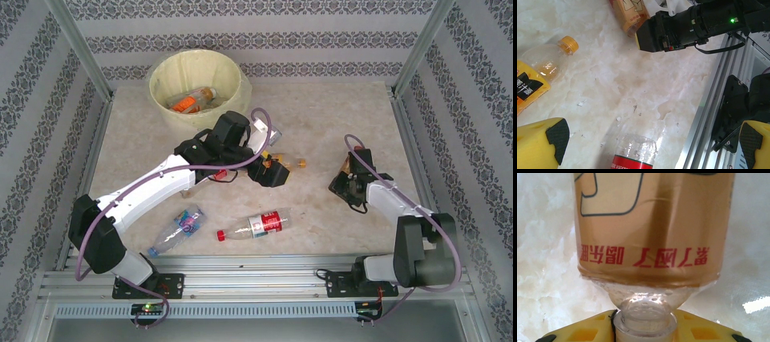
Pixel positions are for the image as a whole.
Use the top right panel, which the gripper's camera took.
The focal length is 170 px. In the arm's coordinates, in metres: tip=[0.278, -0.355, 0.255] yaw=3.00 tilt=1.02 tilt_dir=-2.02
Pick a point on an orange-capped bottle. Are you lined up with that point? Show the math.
Orange-capped bottle: pixel (545, 63)
Going straight down, the gripper lands at: (590, 146)
Gap right in the picture ≈ -0.092 m
Gap up in the picture ≈ 0.111 m
Picture right, in the arm's axes = (cos(yaw), sin(yaw)) = (cos(3.00), sin(3.00)) = (-0.990, 0.141)
Picture up, in the arm's axes = (-sin(yaw), cos(yaw)) = (-0.141, -0.990)
Move = gap right × picture right + gap up × picture up = -0.092 × (-0.990, 0.141) + 0.111 × (-0.141, -0.990) = (0.075, -0.123) m
Target = tip + move = (0.278, -0.355) + (0.075, -0.123) = (0.353, -0.478) m
Length of the move = √(0.075² + (-0.123)²) = 0.144 m
Lined up (within 0.02 m)? 0.144 ≥ 0.02, so no
